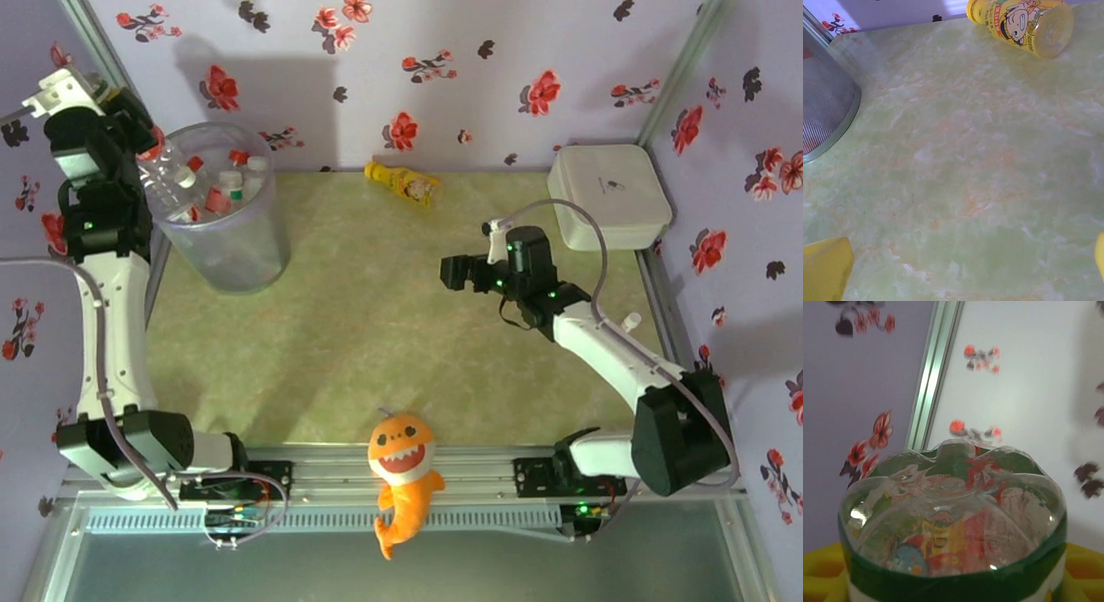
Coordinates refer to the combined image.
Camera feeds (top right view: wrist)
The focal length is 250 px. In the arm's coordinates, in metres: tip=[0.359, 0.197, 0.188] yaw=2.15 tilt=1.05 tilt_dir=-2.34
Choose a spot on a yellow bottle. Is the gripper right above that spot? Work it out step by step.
Yellow bottle: at (1023, 22)
Spot straight below the gripper: (1039, 282)
Offset right in the picture ≈ 0.039 m, after correcting for the viewing angle (in raw pixels, the point is left of the landing spot)
Offset up in the picture ≈ 0.285 m
Picture right, in the arm's axes = (cos(yaw), sin(yaw)) = (cos(2.15), sin(2.15)) = (-0.547, 0.837)
Picture up, in the arm's axes = (-sin(yaw), cos(yaw)) = (-0.837, -0.547)
Move = offset right × picture right + offset up × picture up = 0.039 × (-0.547, 0.837) + 0.285 × (-0.837, -0.547) = (-0.260, -0.123) m
Goal = tip + move = (0.359, 0.197) + (-0.260, -0.123) = (0.099, 0.074) m
Distance to move = √((-0.260)² + (-0.123)²) = 0.288 m
Lined up (within 0.02 m)? 0.288 ≥ 0.02, so no
